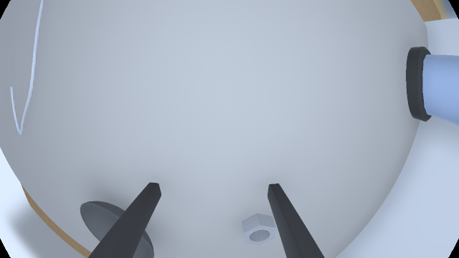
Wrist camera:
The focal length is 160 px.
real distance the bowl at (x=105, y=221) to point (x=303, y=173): 0.200 metres
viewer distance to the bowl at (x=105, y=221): 0.113 metres
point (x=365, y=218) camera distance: 0.132 metres
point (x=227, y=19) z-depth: 0.078 metres
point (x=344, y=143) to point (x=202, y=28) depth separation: 0.021 metres
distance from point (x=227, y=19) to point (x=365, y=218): 0.269 metres
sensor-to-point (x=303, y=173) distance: 0.105 metres
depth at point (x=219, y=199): 0.108 metres
